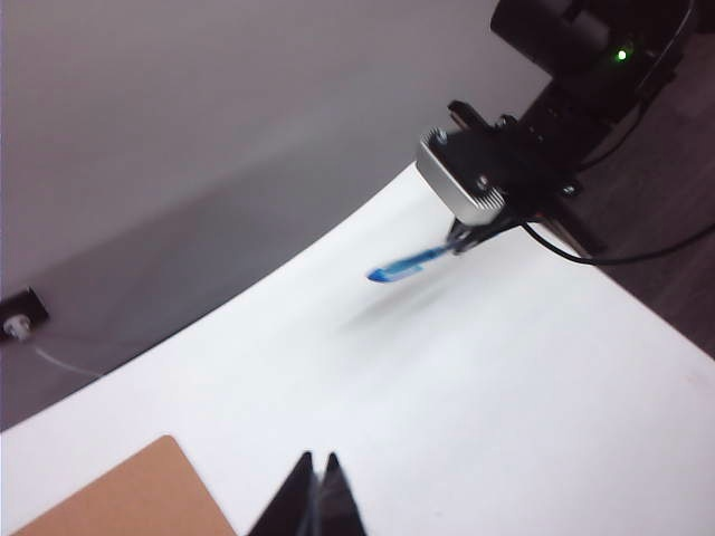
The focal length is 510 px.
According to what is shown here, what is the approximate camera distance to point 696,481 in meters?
0.446

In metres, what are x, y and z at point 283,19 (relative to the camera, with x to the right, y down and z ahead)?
(-0.121, -0.362, 0.739)

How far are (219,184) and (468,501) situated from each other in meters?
0.670

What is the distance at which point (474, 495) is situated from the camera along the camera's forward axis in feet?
1.358

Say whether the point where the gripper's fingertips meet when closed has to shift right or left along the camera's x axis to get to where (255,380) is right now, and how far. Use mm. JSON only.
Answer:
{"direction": "left", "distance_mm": 88}

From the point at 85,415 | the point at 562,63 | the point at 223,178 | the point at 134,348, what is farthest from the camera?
the point at 134,348

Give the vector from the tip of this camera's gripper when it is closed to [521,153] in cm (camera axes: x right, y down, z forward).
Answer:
(12.0, -12.1, 27.1)

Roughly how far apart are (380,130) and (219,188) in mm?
403

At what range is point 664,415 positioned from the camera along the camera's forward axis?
480 mm

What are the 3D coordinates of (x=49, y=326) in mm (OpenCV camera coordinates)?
(-512, 93, 823)

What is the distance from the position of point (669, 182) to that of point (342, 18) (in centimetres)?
145.3

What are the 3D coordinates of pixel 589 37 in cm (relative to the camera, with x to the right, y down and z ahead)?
(13.8, -14.4, 31.6)

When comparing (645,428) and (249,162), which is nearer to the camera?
(645,428)

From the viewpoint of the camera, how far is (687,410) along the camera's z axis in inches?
19.16

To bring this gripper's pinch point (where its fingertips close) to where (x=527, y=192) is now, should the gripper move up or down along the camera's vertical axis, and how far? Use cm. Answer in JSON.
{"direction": "up", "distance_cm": 9.3}

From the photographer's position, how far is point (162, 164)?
0.765 meters

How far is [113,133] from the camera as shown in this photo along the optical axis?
2.198 feet

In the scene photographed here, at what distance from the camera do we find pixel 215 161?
83.6 cm

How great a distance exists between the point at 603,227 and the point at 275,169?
112.9 cm

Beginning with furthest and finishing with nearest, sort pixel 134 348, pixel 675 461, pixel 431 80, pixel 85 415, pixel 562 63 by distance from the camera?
pixel 431 80 → pixel 134 348 → pixel 675 461 → pixel 85 415 → pixel 562 63

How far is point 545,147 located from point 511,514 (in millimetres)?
288

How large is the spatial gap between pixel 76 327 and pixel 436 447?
704 mm

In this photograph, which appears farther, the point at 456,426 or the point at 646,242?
the point at 646,242

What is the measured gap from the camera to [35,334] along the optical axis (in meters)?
0.810

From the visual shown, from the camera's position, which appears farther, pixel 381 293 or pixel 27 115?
pixel 27 115

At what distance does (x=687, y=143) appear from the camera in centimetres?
191.5

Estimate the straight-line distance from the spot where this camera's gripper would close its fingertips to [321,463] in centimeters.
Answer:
34.1
